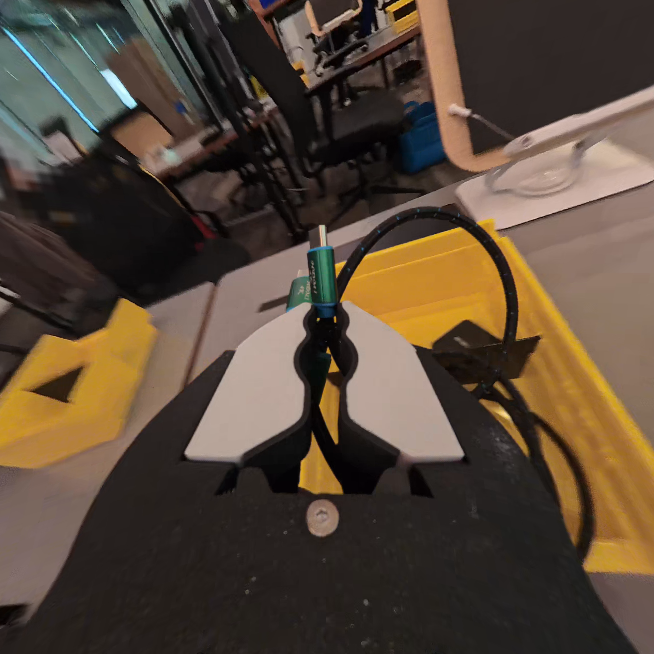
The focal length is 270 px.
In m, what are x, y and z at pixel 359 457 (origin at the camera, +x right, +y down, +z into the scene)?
(0.008, 0.034, 0.071)

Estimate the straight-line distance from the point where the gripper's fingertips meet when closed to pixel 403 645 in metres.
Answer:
0.119

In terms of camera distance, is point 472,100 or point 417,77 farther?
point 417,77

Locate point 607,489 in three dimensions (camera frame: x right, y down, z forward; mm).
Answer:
(186, 108, 182)

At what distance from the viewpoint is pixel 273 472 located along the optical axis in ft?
0.231

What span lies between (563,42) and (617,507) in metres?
0.427

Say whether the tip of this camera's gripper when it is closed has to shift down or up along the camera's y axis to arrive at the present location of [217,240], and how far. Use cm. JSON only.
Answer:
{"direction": "up", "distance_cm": 44.2}

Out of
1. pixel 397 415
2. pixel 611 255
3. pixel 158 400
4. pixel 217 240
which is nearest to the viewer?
pixel 397 415

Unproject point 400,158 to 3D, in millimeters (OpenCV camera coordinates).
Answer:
(514, -1175, 1914)

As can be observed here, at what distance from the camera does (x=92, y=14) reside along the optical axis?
13.541ft

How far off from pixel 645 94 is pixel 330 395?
1.478 ft

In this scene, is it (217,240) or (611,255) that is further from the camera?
(217,240)

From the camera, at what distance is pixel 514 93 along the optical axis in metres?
0.302

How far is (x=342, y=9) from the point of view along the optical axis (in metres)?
1.790

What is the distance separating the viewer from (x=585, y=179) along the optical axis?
0.417 m

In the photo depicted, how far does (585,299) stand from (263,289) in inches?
19.76

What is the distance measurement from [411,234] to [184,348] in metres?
0.497

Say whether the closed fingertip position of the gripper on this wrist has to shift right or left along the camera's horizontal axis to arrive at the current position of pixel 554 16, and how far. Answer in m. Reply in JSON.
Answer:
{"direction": "right", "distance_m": 0.233}

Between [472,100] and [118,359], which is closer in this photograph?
[472,100]

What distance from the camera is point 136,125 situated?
1.961 meters

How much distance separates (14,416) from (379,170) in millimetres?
2310

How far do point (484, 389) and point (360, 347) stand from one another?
0.125 meters

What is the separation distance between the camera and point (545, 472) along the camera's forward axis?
0.645 ft

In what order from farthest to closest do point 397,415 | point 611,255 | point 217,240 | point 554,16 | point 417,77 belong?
point 417,77 → point 217,240 → point 611,255 → point 554,16 → point 397,415

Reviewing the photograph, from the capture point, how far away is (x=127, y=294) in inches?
51.83

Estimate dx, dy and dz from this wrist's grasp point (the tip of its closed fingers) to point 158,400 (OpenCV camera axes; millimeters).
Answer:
(-303, 142, 353)

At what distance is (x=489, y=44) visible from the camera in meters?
0.294
